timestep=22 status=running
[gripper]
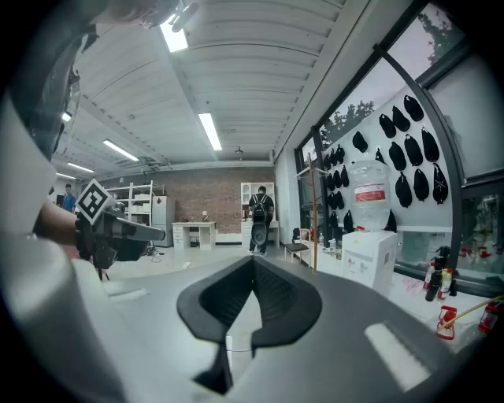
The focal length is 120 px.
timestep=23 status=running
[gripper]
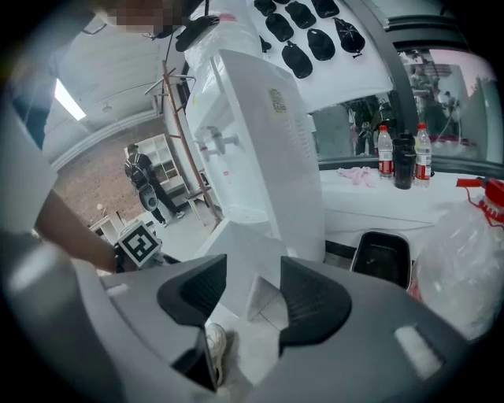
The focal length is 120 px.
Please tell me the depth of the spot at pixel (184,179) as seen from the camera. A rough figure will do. 9 feet
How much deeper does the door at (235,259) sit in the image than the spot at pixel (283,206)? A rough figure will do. 1 foot
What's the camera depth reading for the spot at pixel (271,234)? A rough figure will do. 1 foot
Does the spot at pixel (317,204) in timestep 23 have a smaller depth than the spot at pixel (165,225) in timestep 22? yes
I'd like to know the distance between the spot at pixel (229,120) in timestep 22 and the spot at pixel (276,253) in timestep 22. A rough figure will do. 10 feet
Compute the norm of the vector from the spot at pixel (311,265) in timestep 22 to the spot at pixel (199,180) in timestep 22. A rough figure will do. 13 feet
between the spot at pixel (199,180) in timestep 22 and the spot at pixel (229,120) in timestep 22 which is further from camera the spot at pixel (199,180) in timestep 22
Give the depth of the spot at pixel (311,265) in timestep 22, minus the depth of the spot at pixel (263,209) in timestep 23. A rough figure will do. 5 feet
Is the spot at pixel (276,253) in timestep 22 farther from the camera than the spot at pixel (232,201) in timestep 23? yes
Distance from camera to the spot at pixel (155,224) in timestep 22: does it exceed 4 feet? yes
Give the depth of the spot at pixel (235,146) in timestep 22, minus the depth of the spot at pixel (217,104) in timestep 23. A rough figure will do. 10 feet
